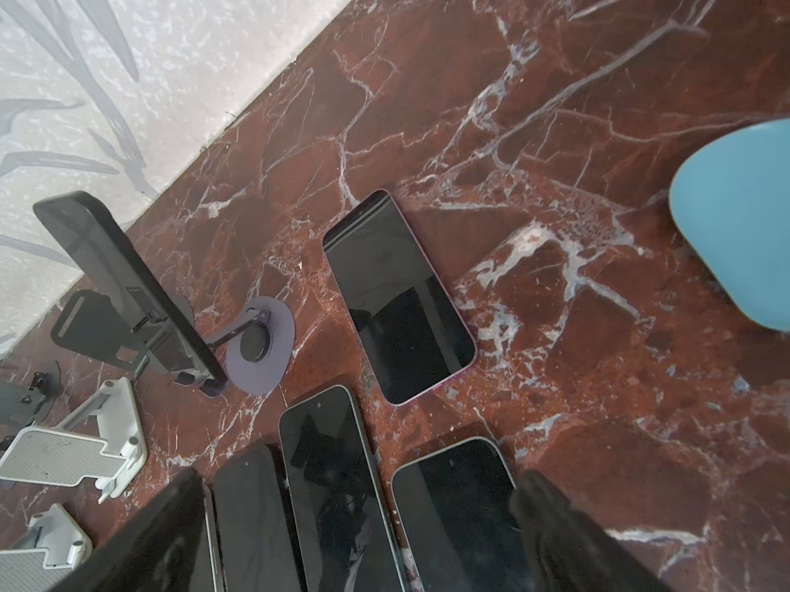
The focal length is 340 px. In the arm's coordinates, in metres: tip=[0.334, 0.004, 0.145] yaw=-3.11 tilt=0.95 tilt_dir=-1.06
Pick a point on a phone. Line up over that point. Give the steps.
Phone: pixel (127, 282)
Where the gripper would land: (477, 453)
Error right in the picture ≈ -0.166 m
Error up in the picture ≈ 0.087 m
Picture right, in the arm's axes = (cos(yaw), sin(yaw)) = (cos(-3.11), sin(-3.11)) = (-1.000, -0.032)
Picture up, in the arm's axes = (-sin(yaw), cos(yaw)) = (0.032, -1.000)
Move = error right * picture right + error up * picture up = -0.166 * (-1.000, -0.032) + 0.087 * (0.032, -1.000) = (0.169, -0.082) m
Goal = tip + move = (0.334, 0.004) + (0.169, -0.082) = (0.503, -0.078) m
Length of the move = sqrt(0.169^2 + (-0.082)^2) = 0.188 m
Lined up to begin with (within 0.02 m)? 0.188 >= 0.02, so no
